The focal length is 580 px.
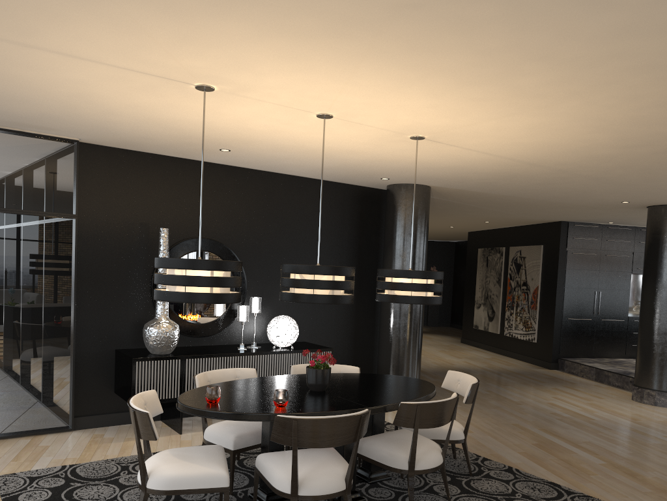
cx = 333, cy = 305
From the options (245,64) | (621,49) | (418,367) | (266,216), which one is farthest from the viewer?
(418,367)

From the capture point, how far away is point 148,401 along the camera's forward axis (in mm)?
3722

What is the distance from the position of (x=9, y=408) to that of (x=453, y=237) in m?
13.1

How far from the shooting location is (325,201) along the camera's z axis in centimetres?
702

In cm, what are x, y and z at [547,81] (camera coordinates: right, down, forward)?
(118, -123, 317)

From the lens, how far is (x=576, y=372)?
33.3 ft

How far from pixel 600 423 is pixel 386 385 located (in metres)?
3.61

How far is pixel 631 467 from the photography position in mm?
5192

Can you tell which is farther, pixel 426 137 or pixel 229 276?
pixel 426 137

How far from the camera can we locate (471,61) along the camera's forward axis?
292 centimetres

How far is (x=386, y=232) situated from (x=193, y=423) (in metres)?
3.23

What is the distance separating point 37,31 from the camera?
2792 millimetres

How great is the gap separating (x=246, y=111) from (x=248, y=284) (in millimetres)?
2709

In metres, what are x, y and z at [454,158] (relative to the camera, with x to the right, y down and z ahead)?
(1.13, -1.37, 5.37)

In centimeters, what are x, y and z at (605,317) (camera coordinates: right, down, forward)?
(511, 22, 1080)

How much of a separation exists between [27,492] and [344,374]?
2486 millimetres

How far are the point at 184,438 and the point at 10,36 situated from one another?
366 cm

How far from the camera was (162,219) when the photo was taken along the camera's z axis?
19.3 ft

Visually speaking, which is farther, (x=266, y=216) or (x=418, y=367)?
(x=418, y=367)

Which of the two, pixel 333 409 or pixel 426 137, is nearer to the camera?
pixel 333 409

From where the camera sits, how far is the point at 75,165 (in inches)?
211

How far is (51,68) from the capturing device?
3.32 meters

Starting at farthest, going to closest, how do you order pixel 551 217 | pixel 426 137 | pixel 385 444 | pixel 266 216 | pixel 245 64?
pixel 551 217 → pixel 266 216 → pixel 426 137 → pixel 385 444 → pixel 245 64
